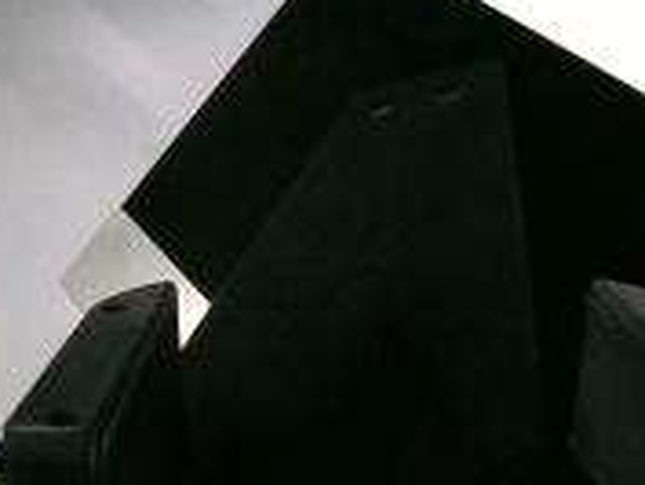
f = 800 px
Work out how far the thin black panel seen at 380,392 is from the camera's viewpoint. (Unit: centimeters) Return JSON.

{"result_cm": 11.1}

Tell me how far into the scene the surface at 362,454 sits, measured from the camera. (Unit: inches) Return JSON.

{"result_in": 4.0}

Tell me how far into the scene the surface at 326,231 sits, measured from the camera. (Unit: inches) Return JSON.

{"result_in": 6.0}

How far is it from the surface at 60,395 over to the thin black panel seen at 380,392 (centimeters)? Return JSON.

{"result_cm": 5.0}

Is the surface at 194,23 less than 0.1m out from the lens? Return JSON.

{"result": false}

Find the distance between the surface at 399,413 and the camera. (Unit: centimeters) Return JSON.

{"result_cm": 10.6}

